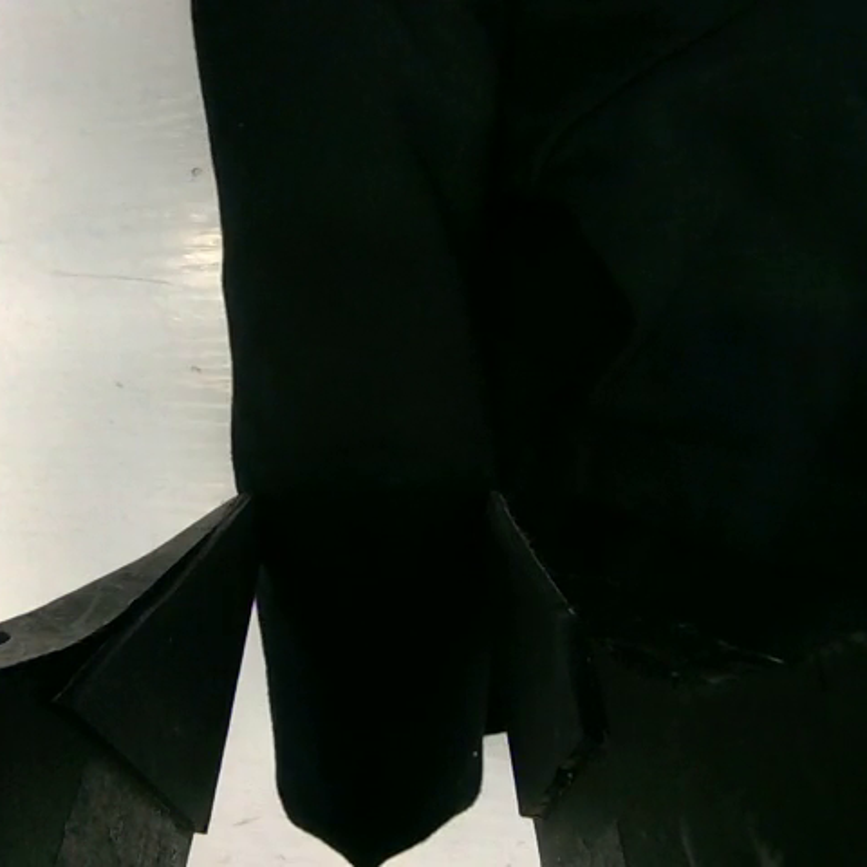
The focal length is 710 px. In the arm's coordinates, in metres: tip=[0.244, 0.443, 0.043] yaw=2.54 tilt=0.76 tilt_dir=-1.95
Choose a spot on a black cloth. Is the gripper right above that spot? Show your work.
Black cloth: at (372, 544)
Where the gripper would land: (370, 517)
Gap right in the image ~ 0.002 m
Gap up in the image ~ -0.003 m
Image right, in the arm's axes = (cos(yaw), sin(yaw)) = (cos(2.54), sin(2.54)) = (-0.824, 0.566)
Image up, in the arm's axes = (-sin(yaw), cos(yaw)) = (-0.566, -0.824)
Move = gap right * image right + gap up * image up = 0.002 * (-0.824, 0.566) + (-0.003) * (-0.566, -0.824) = (0.000, 0.004) m
Goal = tip + move = (0.244, 0.443) + (0.000, 0.004) = (0.244, 0.447) m
Distance to move = sqrt(0.000**2 + 0.004**2) = 0.004 m
Lined up (within 0.02 m)? 0.004 < 0.02, so yes
